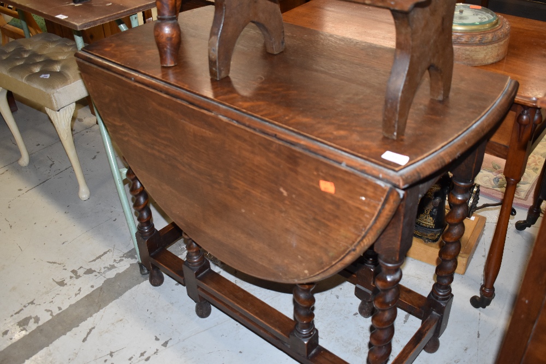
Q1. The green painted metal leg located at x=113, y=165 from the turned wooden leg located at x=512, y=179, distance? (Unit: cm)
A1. Approx. 114.5 cm

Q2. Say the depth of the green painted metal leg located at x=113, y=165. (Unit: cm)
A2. Approx. 243.2 cm

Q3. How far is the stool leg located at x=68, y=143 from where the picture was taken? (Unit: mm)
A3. Approx. 2800 mm

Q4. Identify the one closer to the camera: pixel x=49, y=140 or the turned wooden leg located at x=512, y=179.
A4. The turned wooden leg located at x=512, y=179

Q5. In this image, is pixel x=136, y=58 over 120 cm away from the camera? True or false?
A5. True

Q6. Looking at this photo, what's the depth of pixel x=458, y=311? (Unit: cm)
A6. Approx. 245.6 cm

